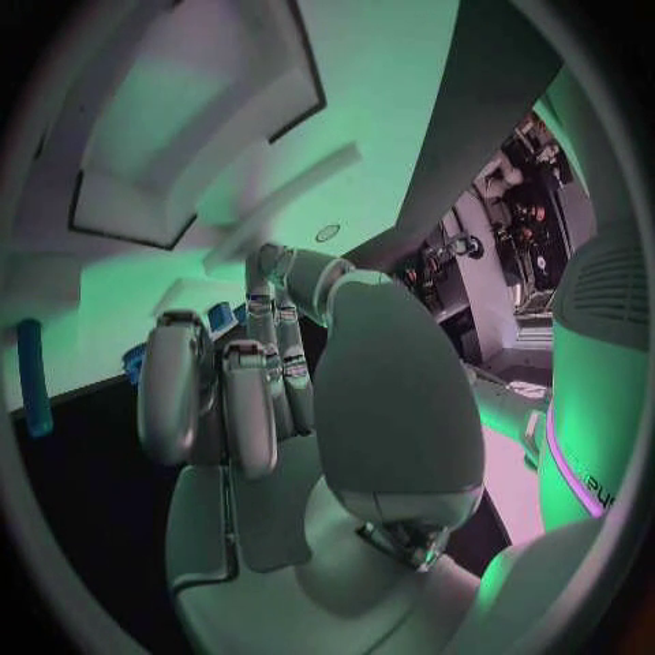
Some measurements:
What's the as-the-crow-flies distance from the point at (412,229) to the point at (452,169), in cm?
15.8 centimetres
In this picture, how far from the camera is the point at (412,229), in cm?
29.2 centimetres
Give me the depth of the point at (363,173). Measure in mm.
99 millimetres
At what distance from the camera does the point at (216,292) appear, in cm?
14.0 centimetres
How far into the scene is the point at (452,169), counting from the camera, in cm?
13.6 centimetres
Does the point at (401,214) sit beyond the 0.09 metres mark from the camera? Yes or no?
yes
